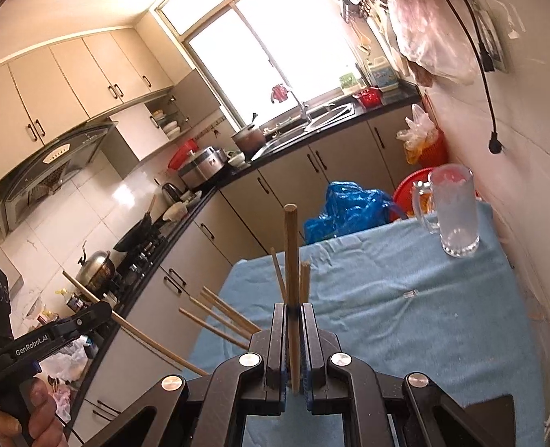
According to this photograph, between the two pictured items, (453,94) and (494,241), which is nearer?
(494,241)

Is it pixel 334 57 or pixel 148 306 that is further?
pixel 334 57

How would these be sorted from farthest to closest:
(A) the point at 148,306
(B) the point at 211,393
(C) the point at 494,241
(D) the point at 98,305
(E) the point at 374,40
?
(E) the point at 374,40 > (A) the point at 148,306 > (C) the point at 494,241 > (D) the point at 98,305 > (B) the point at 211,393

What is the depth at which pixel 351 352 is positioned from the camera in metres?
0.35

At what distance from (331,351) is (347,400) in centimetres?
2.4

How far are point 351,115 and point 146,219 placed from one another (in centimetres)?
131.6

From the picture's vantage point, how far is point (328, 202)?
1023mm

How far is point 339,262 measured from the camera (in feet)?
1.78

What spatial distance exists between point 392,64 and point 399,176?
725 millimetres

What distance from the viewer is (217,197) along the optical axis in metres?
1.73

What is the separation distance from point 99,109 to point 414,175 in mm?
1795

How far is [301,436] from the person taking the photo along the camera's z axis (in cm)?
27.0

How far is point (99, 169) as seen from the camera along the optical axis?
1497 mm

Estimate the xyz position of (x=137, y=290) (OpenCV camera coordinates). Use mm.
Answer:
(-671, 308, 1044)

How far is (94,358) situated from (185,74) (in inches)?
83.63

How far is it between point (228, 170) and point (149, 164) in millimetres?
747

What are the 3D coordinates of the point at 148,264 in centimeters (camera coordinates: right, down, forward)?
(-67.3, 20.5, 118.6)

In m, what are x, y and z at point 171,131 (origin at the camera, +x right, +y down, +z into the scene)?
(-0.905, -0.819, 1.953)

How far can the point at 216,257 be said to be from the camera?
5.136 feet

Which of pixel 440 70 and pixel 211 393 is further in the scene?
pixel 440 70

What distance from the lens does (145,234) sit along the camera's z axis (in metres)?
1.37

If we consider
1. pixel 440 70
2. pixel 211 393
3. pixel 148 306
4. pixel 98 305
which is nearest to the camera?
pixel 211 393

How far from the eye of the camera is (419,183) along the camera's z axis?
1.239ft
